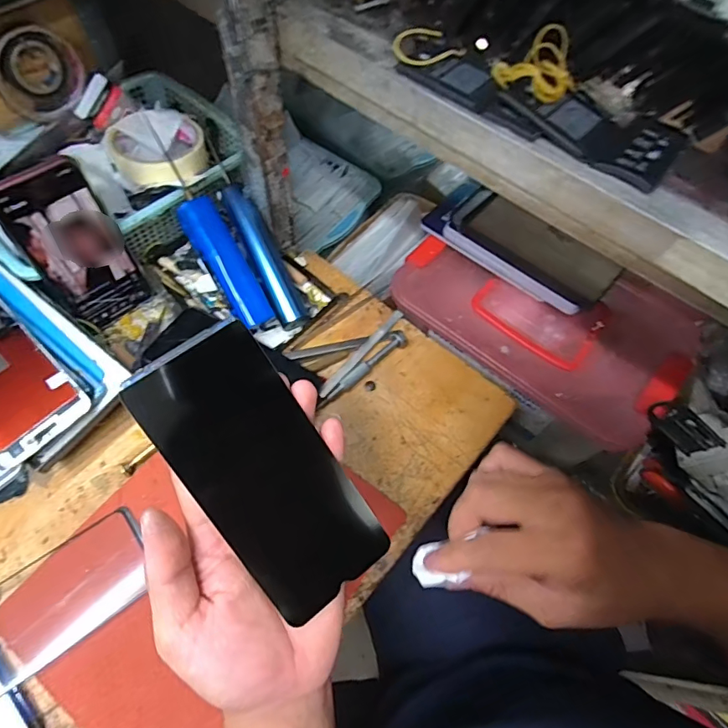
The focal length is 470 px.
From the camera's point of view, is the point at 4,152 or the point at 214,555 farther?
the point at 4,152

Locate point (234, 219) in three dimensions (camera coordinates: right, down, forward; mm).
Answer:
(-127, -142, 463)

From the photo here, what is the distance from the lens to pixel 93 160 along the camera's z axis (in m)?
0.48

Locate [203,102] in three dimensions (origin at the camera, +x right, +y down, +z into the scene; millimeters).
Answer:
(-178, -290, 524)

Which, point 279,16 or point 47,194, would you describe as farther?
point 47,194

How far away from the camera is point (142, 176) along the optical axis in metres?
0.46

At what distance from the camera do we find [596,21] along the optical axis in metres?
0.28

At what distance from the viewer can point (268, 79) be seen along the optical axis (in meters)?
0.36

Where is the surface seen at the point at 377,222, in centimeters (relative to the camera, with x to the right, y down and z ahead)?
(1.9, -19.9, 66.6)

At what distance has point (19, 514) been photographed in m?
0.38

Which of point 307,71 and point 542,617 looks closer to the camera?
point 542,617

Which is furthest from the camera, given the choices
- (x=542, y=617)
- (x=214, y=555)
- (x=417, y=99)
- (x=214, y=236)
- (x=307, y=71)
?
(x=214, y=236)

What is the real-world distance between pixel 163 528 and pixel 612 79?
0.37 meters

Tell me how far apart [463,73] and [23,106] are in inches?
17.18

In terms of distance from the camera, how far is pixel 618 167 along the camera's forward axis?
0.27 metres

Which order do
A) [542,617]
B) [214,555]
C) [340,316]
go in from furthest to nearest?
[340,316], [542,617], [214,555]

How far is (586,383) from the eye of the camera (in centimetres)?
50.3

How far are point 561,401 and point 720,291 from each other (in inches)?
9.49

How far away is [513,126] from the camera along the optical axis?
285 millimetres

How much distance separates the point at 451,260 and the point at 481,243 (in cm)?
4.1

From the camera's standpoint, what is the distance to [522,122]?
28.3 cm

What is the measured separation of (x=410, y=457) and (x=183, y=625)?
0.787 feet

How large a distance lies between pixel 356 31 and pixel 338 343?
25.5cm
